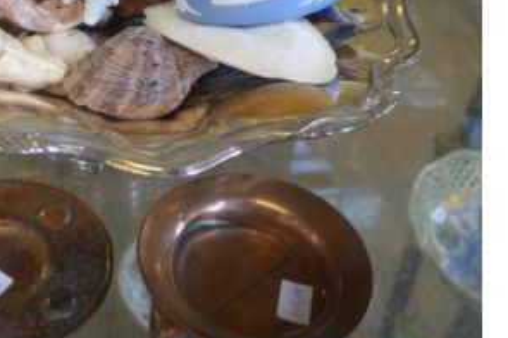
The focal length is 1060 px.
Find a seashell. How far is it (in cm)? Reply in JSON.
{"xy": [254, 45], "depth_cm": 55.8}
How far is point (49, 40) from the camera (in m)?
0.60
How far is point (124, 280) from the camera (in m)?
0.66
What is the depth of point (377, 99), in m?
0.53
